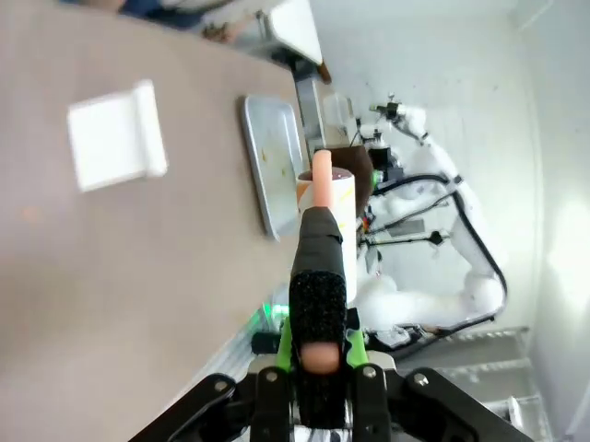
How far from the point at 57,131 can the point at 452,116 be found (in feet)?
12.683

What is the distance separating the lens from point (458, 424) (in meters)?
0.074

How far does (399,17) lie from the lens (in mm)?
3251

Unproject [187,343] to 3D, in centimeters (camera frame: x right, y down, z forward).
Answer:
(-17.3, 19.0, 49.8)

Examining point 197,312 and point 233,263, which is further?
point 233,263

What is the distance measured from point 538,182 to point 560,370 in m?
2.094

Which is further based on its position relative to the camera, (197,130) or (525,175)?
(525,175)

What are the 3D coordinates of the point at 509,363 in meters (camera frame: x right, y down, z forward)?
(2.695, 1.729, 3.355)

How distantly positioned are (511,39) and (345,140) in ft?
8.437

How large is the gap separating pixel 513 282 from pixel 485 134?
1845 mm

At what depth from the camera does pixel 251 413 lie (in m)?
0.096

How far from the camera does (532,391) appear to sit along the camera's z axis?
2847 mm

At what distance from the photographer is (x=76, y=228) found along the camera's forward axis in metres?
0.335

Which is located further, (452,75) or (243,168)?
(452,75)

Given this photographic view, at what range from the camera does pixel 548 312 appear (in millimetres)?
2912

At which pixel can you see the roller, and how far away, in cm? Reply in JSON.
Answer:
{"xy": [323, 189], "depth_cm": 16.0}

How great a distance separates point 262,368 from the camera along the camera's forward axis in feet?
0.346

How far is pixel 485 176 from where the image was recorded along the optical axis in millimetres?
3393
